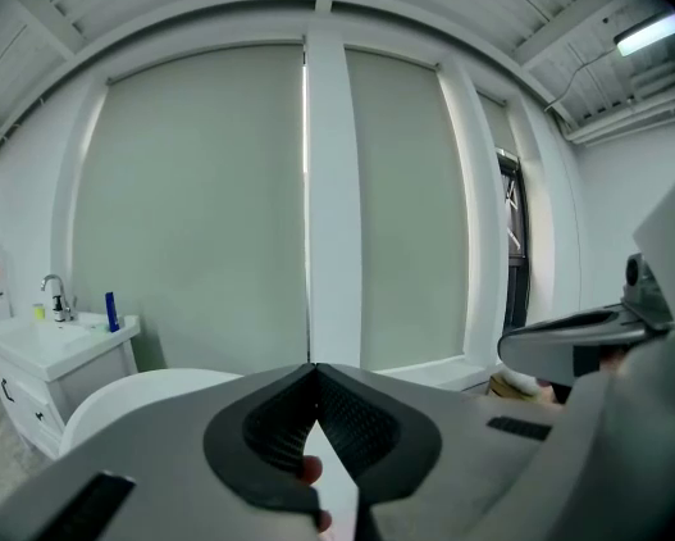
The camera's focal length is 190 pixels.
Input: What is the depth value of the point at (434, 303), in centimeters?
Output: 107.0 cm
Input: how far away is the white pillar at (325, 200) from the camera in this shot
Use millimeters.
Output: 774 mm
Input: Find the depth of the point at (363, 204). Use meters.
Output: 0.952 m
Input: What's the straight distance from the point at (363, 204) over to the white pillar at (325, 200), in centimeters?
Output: 25.4 cm
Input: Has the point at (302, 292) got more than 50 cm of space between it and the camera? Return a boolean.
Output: True
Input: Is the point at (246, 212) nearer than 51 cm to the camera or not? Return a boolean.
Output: False
